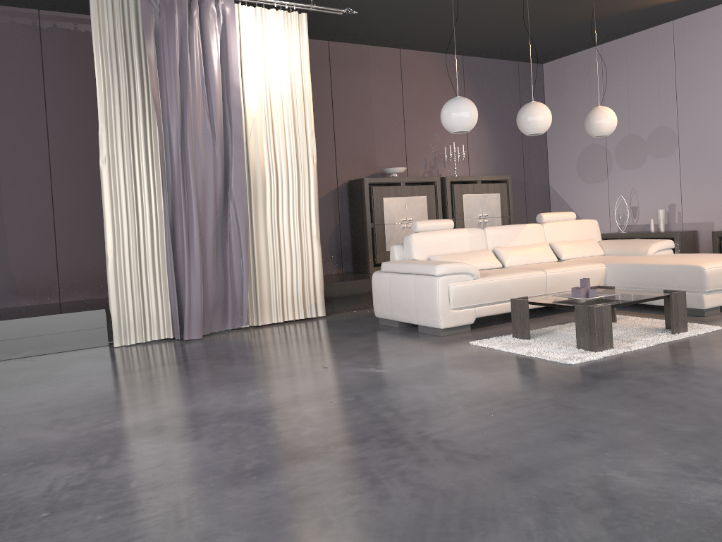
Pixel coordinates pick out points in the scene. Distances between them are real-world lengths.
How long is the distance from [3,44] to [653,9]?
21.5 feet

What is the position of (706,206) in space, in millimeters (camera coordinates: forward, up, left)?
(7076, 381, -3911)

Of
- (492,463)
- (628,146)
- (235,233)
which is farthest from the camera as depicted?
(628,146)

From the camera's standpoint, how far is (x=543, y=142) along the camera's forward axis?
9.00 metres

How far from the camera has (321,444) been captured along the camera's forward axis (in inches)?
96.8

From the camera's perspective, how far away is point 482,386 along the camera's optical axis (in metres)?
3.16

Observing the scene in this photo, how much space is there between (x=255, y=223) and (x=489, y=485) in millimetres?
3911

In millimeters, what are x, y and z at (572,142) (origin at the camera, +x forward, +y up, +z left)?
(8630, 1342, -2928)

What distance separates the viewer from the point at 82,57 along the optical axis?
592 centimetres

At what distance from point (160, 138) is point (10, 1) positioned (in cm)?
203

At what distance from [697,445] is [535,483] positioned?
2.22 ft

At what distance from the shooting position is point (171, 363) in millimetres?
4210

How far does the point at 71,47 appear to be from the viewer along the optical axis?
5.87 m

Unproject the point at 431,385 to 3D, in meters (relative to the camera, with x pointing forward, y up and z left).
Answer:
(3.23, -0.75, -0.36)

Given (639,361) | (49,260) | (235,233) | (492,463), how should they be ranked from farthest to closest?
(49,260) > (235,233) > (639,361) > (492,463)

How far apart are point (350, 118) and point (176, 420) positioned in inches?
201

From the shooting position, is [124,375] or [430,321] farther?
[430,321]

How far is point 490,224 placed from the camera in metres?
7.92

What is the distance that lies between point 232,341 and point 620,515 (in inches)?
143

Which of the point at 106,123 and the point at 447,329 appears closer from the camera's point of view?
the point at 447,329

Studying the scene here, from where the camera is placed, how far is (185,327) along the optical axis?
503 centimetres

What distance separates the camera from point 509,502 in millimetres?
1859

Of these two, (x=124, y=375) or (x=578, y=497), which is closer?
(x=578, y=497)
